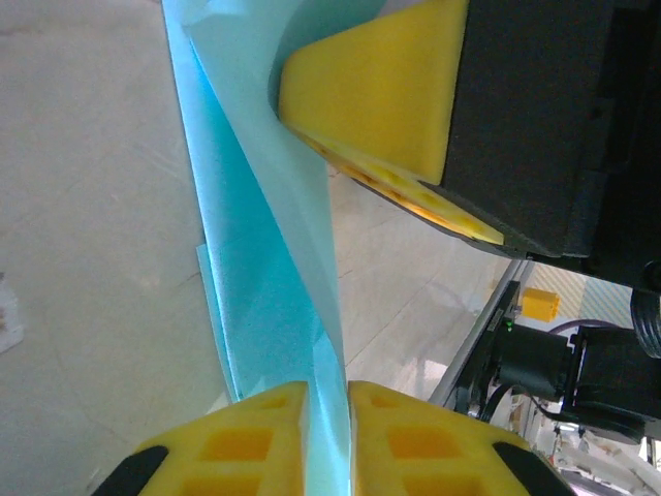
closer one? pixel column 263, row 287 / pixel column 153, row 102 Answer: pixel column 153, row 102
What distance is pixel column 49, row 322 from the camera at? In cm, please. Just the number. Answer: 6.2
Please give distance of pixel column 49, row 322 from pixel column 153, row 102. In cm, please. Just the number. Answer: 3.9
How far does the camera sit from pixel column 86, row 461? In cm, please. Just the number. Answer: 7.1
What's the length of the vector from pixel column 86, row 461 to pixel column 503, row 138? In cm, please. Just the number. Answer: 9.6
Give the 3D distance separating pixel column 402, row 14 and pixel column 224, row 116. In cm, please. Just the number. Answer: 3.9
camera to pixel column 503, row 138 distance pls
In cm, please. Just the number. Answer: 7.6
